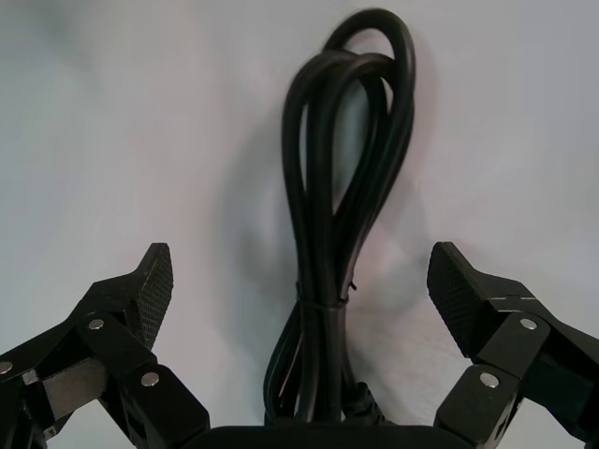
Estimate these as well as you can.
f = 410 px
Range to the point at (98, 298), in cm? Around 11.7 centimetres.
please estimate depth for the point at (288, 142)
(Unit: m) Around 0.149 metres.
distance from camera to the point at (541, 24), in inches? Around 5.4 inches.
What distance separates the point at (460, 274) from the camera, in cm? Around 13.3 centimetres.
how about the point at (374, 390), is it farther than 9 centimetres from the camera Yep.
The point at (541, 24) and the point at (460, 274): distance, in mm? Around 86 millimetres.
